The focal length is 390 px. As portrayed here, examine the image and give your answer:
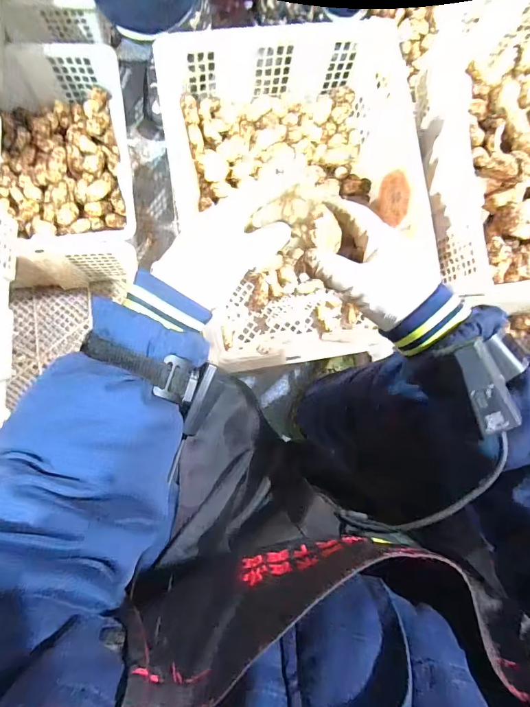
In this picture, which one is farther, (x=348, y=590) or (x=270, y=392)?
(x=270, y=392)

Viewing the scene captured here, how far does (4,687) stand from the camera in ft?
0.522

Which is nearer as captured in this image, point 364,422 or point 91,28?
point 364,422

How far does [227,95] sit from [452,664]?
0.738 meters

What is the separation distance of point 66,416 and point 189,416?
0.112m

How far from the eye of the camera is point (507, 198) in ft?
2.160

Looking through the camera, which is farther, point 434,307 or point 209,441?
point 209,441

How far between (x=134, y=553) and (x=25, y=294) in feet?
2.246

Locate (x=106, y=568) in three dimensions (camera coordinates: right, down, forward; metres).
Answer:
(-0.110, 0.150, 0.273)

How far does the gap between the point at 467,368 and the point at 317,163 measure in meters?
0.535

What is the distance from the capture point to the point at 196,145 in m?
0.648

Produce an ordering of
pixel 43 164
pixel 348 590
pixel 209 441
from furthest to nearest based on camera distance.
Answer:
pixel 43 164 → pixel 209 441 → pixel 348 590

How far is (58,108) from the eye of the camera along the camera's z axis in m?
0.738

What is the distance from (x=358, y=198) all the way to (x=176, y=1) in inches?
15.91

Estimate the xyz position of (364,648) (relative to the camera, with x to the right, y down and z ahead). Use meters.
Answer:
(0.042, 0.124, 0.164)

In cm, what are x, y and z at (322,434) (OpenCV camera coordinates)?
(9.6, 13.5, 65.7)

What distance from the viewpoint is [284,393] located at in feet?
2.855

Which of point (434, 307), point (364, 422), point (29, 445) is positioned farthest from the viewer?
point (364, 422)

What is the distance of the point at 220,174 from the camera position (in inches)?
25.11

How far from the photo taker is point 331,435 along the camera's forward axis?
627mm

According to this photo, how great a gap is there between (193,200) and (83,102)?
365 millimetres

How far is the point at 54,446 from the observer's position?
263mm

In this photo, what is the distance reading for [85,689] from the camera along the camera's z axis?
0.513 feet
